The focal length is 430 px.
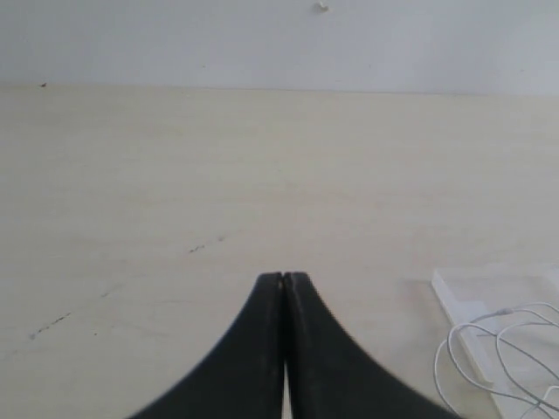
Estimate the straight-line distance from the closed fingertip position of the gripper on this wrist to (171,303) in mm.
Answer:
229

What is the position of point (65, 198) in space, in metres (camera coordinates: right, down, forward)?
(-0.205, 0.008, 0.420)

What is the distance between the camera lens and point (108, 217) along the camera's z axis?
0.401 metres

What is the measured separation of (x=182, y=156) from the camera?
0.496 m

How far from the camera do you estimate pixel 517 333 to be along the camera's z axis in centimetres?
32.5

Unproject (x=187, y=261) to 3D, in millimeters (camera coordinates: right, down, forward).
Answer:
(-76, 60, 362)

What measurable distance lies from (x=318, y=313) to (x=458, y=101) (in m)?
0.670

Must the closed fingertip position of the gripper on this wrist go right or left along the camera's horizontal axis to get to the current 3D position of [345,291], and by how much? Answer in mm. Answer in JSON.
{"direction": "right", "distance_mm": 53}

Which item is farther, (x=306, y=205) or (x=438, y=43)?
(x=438, y=43)

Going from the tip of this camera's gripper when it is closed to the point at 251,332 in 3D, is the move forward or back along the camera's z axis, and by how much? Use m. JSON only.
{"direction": "back", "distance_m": 0.035}

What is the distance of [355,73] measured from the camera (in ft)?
2.198

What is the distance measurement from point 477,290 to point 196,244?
0.240 metres

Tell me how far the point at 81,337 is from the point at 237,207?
18.0 centimetres

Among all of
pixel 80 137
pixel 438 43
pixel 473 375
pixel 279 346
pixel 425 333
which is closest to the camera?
pixel 279 346

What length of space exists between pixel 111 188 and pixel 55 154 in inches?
3.86

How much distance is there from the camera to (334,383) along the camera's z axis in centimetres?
6.7

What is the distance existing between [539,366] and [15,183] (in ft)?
1.580

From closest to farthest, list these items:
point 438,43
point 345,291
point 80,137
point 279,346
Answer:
1. point 279,346
2. point 345,291
3. point 80,137
4. point 438,43

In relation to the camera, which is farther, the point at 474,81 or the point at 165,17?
the point at 474,81

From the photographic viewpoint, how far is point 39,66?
62.1 centimetres

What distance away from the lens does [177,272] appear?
351mm

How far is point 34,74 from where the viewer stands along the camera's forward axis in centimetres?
62.7

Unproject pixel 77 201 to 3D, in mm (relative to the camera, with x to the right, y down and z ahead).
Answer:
(-193, 11, 418)

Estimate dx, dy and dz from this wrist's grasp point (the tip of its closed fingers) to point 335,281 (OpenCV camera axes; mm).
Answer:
(46, 44, 235)

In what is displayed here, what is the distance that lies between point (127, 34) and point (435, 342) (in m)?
0.544

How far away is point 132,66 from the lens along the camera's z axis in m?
0.633
